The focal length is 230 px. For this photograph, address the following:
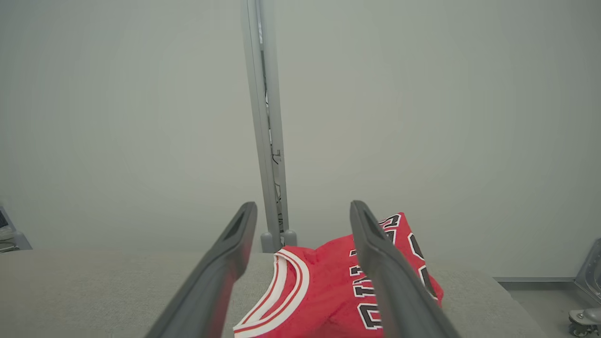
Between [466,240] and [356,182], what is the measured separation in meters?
0.382

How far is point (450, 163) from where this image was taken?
60.3 centimetres

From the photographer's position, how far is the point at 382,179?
63.8cm

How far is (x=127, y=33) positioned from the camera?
54.4cm

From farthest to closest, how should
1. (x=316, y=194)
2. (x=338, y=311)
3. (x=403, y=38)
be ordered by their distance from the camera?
(x=316, y=194)
(x=403, y=38)
(x=338, y=311)

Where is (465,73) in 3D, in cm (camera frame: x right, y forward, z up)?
(37.8, 52.4, 21.7)

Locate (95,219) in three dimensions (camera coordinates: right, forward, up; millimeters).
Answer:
(-677, 750, -171)

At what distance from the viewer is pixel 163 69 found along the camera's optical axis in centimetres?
57.1

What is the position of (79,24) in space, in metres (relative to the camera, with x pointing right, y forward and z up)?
(-0.541, 0.538, 0.352)

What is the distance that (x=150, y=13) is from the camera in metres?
0.528

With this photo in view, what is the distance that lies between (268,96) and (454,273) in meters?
0.524

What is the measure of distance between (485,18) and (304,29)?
389 mm

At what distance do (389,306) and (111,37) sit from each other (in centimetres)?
77.3

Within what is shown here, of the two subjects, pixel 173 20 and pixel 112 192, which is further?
pixel 112 192

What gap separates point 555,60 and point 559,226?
46.9 centimetres

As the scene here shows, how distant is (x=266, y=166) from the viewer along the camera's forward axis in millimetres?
652

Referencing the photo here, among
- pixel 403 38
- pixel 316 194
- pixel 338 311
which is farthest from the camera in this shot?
pixel 316 194

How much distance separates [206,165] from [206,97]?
0.186 meters

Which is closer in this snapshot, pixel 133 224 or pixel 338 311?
pixel 338 311

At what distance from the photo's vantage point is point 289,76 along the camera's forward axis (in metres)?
0.567

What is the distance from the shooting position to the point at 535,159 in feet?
1.886

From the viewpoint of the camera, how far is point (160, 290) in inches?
13.83
